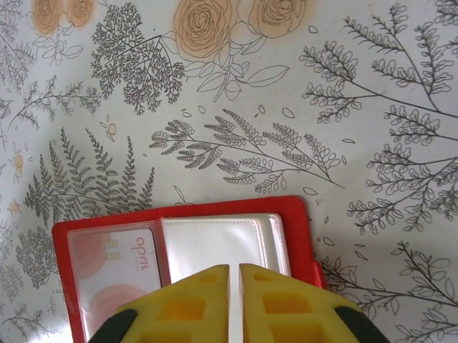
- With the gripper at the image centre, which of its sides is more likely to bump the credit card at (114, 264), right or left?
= left
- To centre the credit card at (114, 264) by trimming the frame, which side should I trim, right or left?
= right
